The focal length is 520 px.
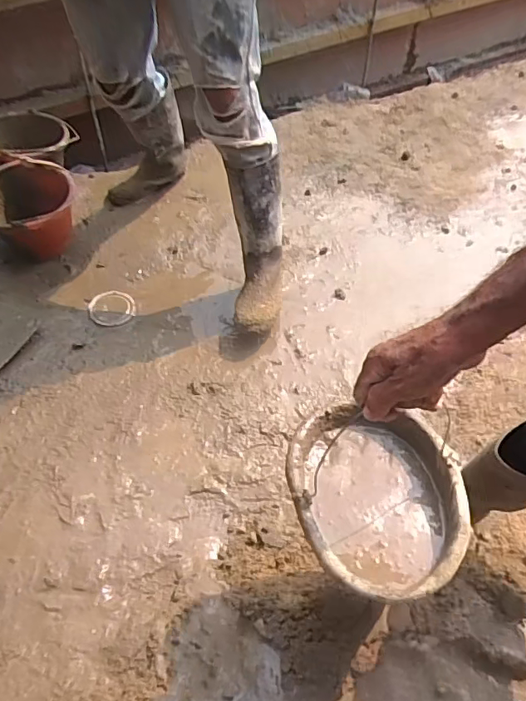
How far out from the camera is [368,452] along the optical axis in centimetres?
70.5

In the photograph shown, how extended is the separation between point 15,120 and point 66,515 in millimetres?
1118

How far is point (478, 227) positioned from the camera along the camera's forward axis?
153.4 cm

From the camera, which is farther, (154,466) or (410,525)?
(154,466)

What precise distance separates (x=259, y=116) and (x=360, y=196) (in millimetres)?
665

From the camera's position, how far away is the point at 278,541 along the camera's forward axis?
92.1 centimetres

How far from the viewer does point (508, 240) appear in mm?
1503

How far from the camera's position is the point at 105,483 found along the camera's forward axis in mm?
999

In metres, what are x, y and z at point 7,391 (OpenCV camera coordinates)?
(-0.557, 0.089, 1.117)

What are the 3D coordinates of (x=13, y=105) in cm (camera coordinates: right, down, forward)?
(-73.8, -72.4, 154.3)

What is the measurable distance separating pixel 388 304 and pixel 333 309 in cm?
14.7

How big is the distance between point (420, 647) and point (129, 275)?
41.07 inches

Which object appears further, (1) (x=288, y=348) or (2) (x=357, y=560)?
(1) (x=288, y=348)

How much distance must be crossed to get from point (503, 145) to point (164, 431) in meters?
1.574

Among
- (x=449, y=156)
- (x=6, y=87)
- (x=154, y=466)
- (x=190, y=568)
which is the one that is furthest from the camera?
(x=449, y=156)

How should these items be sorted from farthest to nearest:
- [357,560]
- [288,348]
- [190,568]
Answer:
[288,348] > [190,568] > [357,560]

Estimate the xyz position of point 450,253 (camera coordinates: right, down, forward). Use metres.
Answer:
(0.522, -0.270, 1.483)

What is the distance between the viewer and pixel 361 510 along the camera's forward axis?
64.2 centimetres

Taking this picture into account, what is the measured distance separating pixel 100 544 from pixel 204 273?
0.725 meters

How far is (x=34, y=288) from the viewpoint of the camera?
130.8 cm

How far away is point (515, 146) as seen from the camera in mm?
1866

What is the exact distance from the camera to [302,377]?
118.6cm

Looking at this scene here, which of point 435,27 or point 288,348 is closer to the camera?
point 288,348
